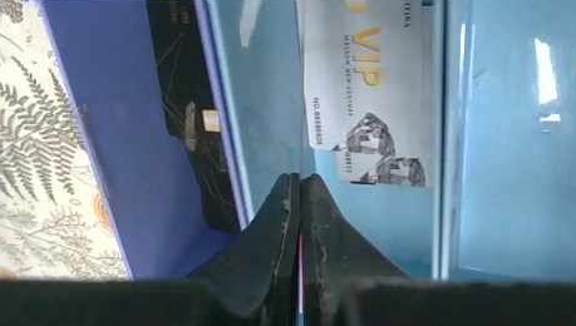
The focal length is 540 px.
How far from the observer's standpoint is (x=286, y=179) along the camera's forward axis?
14.1 cm

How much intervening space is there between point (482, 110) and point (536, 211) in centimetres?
5.5

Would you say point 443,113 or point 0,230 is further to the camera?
point 0,230

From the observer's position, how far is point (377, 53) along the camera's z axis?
0.751 ft

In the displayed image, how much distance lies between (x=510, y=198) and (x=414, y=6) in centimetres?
9.9

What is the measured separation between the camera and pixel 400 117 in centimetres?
24.1

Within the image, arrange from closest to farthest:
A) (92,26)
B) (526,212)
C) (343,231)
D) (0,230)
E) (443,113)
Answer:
1. (343,231)
2. (443,113)
3. (92,26)
4. (526,212)
5. (0,230)

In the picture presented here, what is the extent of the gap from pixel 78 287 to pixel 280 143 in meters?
0.204

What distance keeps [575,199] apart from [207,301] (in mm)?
238

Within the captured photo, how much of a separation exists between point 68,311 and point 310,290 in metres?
0.048

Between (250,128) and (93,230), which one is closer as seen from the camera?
(250,128)

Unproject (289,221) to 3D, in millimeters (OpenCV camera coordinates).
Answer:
(0, 11, 107)

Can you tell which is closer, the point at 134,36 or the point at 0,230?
the point at 134,36

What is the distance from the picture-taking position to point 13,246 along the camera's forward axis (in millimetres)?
441

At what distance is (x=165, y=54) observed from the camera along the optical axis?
26.0 cm

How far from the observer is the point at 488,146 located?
0.236m

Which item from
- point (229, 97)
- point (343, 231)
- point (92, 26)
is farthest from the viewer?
point (92, 26)

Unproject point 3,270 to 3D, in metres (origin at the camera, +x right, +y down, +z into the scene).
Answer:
(-0.238, 0.089, 0.468)

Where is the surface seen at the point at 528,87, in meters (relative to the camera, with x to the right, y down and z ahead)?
(0.099, -0.031, 0.217)

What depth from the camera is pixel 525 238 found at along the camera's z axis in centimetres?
25.3

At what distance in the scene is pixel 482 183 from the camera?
0.246m

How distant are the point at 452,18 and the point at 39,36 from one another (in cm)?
25.4

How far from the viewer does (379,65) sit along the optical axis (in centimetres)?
23.2
